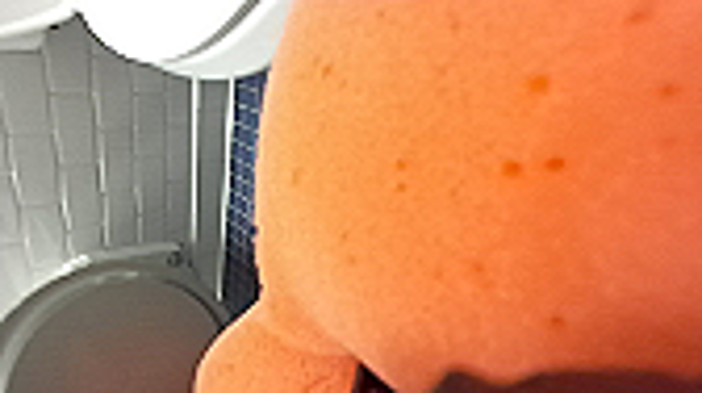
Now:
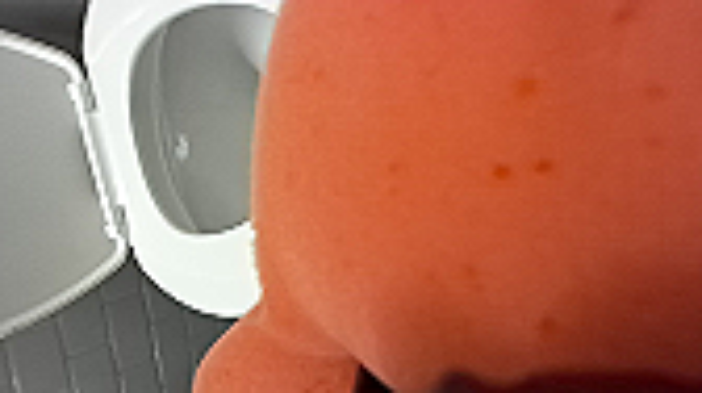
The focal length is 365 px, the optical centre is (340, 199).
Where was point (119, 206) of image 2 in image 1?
out of view
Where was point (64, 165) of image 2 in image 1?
out of view
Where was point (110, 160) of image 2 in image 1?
out of view
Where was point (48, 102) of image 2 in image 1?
out of view
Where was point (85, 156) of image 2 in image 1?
out of view
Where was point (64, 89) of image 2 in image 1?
out of view
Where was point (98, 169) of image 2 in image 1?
out of view
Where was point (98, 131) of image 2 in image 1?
out of view
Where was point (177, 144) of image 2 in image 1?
out of view
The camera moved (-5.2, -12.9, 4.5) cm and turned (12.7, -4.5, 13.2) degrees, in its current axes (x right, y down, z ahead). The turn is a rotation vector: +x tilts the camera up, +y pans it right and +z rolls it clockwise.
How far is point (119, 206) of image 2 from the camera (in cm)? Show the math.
Same point in image 1: out of view, so can't triangulate
Depth by eye ≈ 48.0 cm
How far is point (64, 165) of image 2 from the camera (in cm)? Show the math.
Same point in image 1: out of view, so can't triangulate
Depth by eye ≈ 46.6 cm
